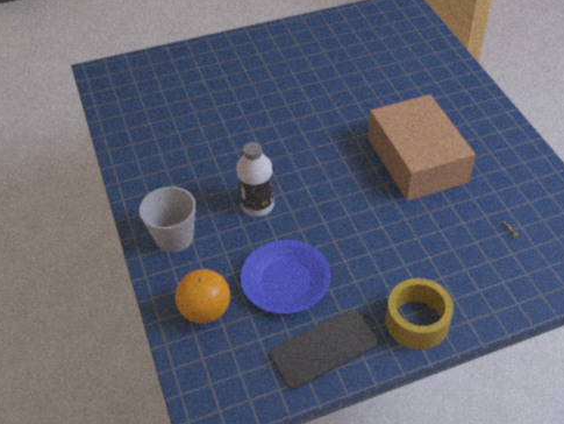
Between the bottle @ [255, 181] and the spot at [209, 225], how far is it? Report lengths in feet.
0.4 feet
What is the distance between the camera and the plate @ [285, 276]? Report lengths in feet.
3.9 feet
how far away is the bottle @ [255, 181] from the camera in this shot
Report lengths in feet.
4.0 feet
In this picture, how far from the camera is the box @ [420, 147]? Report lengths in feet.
4.2 feet
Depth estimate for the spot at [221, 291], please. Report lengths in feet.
3.6 feet
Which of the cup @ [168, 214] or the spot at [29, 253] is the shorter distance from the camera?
the cup @ [168, 214]
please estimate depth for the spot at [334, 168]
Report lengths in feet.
4.4 feet
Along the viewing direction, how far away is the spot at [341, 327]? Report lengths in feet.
3.7 feet
